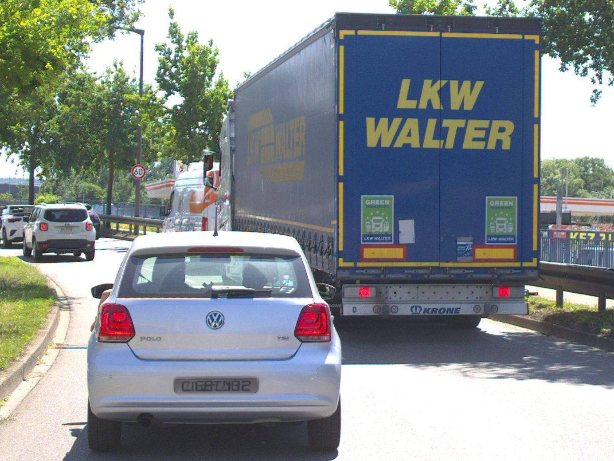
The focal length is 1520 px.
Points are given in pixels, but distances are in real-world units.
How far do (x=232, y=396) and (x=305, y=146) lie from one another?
13217mm

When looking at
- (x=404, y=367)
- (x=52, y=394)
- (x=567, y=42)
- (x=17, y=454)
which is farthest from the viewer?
(x=567, y=42)

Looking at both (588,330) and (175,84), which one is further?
(175,84)

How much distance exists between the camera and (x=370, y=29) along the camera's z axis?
18.2 m

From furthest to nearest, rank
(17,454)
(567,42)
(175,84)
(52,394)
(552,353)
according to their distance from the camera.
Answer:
1. (175,84)
2. (567,42)
3. (552,353)
4. (52,394)
5. (17,454)

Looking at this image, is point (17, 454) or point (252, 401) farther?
point (17, 454)

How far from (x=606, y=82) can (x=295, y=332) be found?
519 inches

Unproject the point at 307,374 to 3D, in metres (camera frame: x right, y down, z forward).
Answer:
(0.00, 0.89, 9.42)

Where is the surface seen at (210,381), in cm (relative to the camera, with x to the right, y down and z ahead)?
(-60, 94, 948)

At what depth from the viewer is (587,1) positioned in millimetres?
20777

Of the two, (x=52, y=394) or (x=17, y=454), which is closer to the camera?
(x=17, y=454)

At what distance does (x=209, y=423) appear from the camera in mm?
9383

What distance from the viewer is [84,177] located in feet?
253

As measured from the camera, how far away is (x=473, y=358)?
55.3 ft

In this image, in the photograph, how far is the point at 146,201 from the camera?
75.2 meters

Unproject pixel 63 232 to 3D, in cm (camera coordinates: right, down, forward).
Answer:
(-712, 7, 4462)

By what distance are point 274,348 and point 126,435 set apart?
1.14 meters

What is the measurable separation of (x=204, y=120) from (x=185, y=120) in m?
0.80

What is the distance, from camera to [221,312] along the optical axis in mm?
9422

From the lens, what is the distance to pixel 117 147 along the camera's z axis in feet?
215

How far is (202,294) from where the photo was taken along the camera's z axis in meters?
11.0

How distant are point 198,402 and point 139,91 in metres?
57.8

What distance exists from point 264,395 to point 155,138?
5372 centimetres
